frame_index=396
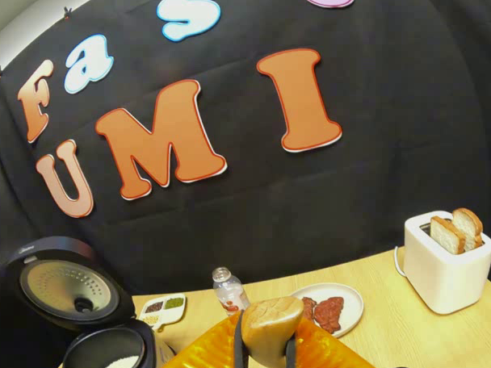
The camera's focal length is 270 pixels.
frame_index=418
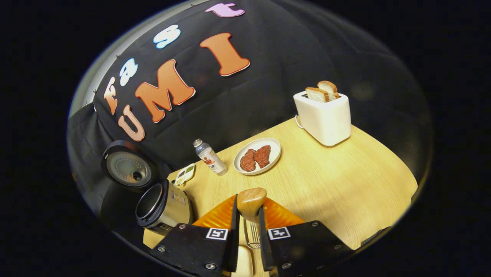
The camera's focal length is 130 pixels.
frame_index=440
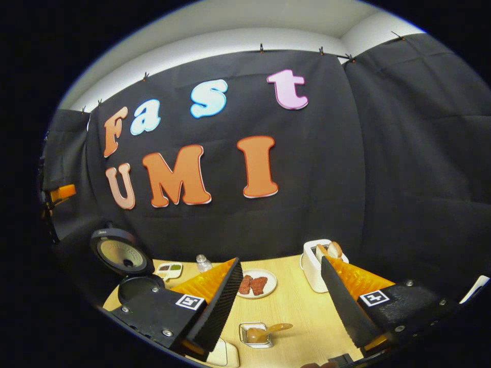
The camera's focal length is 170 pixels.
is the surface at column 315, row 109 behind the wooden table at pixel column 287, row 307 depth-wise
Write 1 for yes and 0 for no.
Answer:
1
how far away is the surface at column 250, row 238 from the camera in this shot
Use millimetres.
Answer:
774
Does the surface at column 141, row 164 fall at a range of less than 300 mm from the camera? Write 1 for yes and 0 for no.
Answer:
0
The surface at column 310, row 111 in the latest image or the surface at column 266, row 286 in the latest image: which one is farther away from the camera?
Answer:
surface at column 310, row 111 in the latest image
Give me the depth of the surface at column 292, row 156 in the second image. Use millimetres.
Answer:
385
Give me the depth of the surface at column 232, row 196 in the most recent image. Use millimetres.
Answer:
746
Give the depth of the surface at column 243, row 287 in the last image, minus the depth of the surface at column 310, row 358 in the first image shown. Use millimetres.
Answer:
453
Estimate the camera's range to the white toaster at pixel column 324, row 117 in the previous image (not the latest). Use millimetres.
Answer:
270
